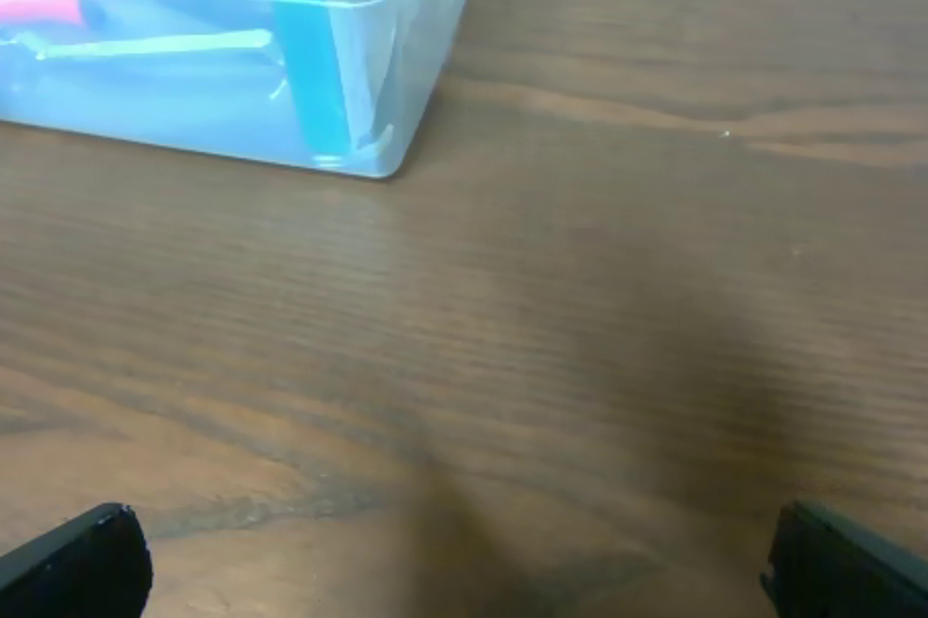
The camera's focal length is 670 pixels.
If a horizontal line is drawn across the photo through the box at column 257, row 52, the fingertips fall below it.
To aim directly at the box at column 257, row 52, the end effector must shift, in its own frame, up.
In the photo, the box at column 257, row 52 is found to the left of the gripper.
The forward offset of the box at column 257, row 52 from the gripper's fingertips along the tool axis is 6.9 inches.
